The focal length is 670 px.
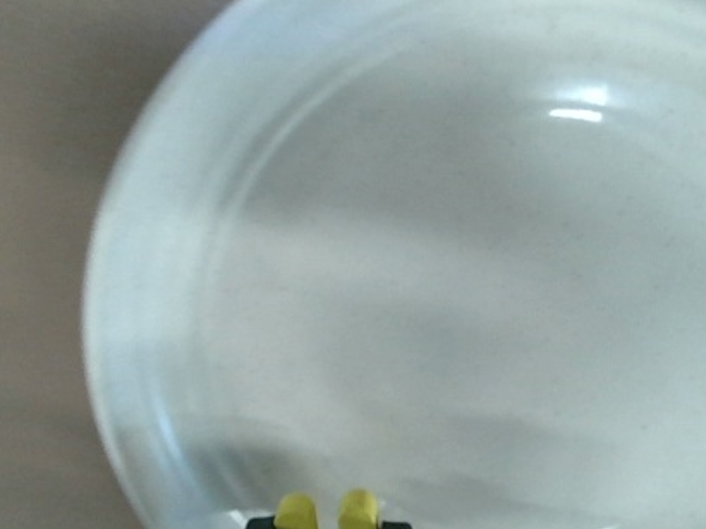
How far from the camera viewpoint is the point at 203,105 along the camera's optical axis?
0.428 ft

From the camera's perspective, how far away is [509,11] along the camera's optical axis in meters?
0.130

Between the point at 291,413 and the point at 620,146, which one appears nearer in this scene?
the point at 620,146

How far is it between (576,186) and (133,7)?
10.0 centimetres

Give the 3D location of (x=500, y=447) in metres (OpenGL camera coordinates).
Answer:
(0.038, -0.047, -0.165)

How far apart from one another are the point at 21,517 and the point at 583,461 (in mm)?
163

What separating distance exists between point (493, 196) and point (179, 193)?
6.7 cm

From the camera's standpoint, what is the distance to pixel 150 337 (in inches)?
6.00

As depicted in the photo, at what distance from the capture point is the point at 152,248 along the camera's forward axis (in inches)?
5.67

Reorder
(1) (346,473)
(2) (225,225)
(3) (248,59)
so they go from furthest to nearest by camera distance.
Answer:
(1) (346,473) → (2) (225,225) → (3) (248,59)

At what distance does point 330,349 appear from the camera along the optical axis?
0.529 ft

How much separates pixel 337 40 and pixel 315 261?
48mm

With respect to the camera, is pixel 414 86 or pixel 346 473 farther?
pixel 346 473

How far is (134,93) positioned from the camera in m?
0.150

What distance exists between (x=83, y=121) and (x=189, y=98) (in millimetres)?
39

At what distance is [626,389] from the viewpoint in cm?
15.6

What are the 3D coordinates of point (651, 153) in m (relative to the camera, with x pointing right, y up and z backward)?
(0.062, 0.023, -0.138)

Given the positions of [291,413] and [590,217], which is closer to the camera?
[590,217]

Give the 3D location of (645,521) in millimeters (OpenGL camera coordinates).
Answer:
(77, -67, -166)

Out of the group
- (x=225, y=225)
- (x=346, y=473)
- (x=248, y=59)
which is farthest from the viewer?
(x=346, y=473)

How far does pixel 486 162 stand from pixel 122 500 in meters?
0.138

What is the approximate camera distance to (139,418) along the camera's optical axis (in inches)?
6.14

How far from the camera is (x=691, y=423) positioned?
157 mm
